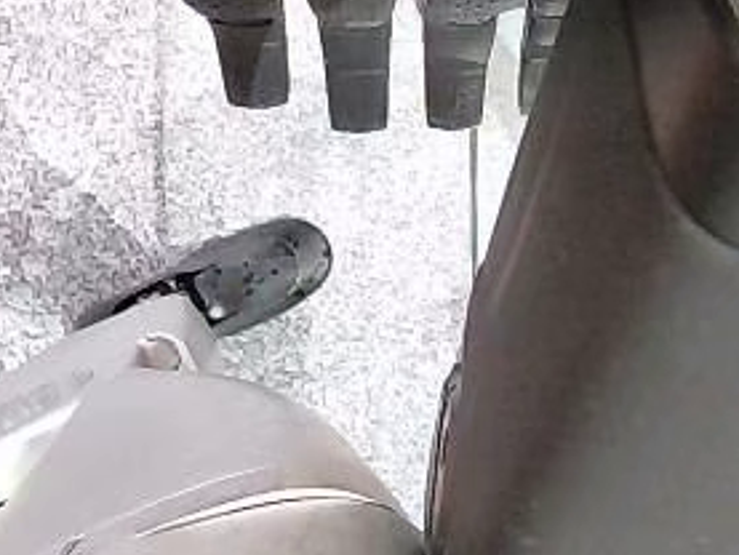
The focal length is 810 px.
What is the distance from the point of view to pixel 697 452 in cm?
6.8

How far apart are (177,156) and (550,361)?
1.869 ft

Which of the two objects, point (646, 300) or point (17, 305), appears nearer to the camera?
point (646, 300)

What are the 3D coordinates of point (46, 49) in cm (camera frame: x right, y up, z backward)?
(-23.0, 16.3, -57.6)

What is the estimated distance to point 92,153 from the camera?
58.3 centimetres

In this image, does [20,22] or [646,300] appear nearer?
[646,300]

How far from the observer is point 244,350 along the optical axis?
612 mm

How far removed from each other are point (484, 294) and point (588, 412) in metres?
0.014

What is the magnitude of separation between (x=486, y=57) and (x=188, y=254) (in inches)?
18.01

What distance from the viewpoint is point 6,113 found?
0.572 metres

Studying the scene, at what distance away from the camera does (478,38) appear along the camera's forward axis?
0.528 feet

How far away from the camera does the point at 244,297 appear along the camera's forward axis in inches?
22.73

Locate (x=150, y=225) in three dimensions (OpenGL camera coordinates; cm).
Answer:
(-15.7, 3.8, -59.1)

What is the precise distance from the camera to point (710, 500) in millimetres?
72

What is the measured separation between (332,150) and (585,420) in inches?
22.56

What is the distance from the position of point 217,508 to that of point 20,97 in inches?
20.36

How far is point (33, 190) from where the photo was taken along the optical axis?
0.576 meters

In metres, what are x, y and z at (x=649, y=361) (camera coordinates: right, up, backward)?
(0.022, -0.006, -0.062)

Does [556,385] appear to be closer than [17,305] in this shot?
Yes

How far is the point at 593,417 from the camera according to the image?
0.068 metres

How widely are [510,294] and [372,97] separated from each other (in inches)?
5.41
